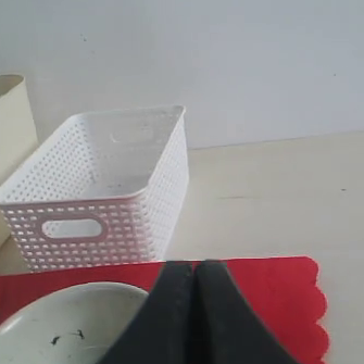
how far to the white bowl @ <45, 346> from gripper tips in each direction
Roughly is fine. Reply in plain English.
To get to the white bowl @ <45, 346>: 11 centimetres left, 20 centimetres down and 22 centimetres forward.
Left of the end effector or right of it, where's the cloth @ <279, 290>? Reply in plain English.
The answer is right.
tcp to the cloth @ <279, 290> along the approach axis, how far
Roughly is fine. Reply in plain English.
26 centimetres in the pointing direction.
